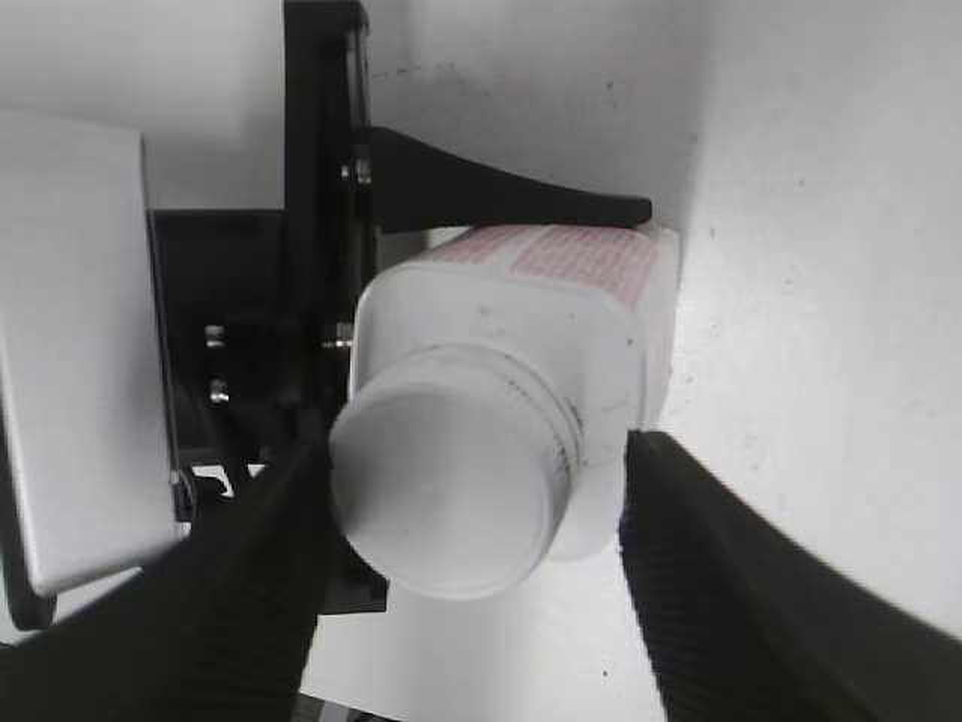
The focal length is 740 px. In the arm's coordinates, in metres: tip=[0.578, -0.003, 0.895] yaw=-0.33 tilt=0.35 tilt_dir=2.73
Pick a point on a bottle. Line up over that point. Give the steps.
Bottle: at (513, 349)
Going straight down, the gripper lands at: (477, 488)
Offset right in the image: about 0.003 m
Offset up in the image: about 0.021 m
Image right, in the arm's axes = (cos(yaw), sin(yaw)) = (cos(-0.33), sin(-0.33)) = (0.946, -0.324)
Image up, in the arm's axes = (-sin(yaw), cos(yaw)) = (0.324, 0.946)
Move = offset right * image right + offset up * image up = 0.003 * (0.946, -0.324) + 0.021 * (0.324, 0.946) = (0.010, 0.019) m
Target = tip + move = (0.578, -0.003) + (0.010, 0.019) = (0.588, 0.016) m
Distance to move = sqrt(0.010^2 + 0.019^2) = 0.021 m
Lined up before the move (within 0.02 m)? 0.021 >= 0.02, so no
